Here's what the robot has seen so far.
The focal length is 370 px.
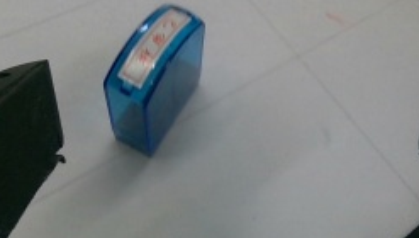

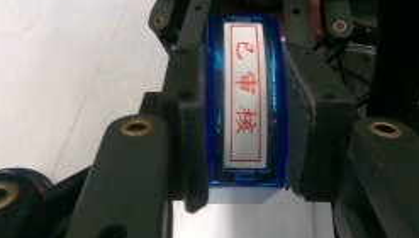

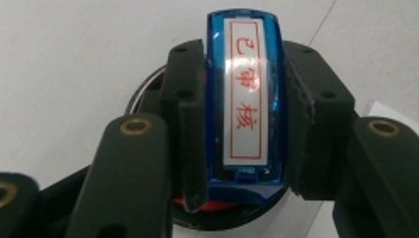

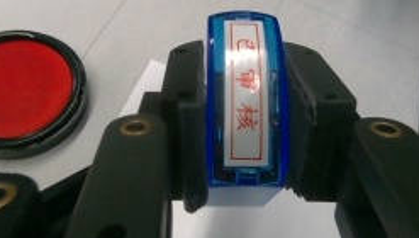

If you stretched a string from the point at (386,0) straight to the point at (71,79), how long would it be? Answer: Estimated: 22.5 cm.
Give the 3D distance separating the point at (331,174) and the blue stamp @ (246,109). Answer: My estimate is 2.7 cm.
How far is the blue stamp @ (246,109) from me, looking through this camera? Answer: It's about 9.7 cm away.
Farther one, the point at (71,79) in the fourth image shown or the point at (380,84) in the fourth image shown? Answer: That would be the point at (380,84) in the fourth image shown.
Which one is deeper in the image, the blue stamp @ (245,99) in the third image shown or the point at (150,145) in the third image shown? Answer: The blue stamp @ (245,99) in the third image shown is further away.
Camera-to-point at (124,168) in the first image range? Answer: Looks like 17.5 cm.
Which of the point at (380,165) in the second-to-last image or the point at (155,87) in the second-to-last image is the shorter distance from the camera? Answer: The point at (380,165) in the second-to-last image, it seems.
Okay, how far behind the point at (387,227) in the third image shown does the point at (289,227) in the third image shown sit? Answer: The gap is 7.9 cm.
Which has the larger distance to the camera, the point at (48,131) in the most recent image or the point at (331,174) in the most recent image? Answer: My answer is the point at (48,131) in the most recent image.
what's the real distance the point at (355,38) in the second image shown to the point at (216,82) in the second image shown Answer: Straight line: 76.6 cm.
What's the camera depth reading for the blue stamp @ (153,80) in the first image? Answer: It's 13.4 cm away.
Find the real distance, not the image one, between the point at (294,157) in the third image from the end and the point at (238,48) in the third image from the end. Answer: Around 3.7 cm.
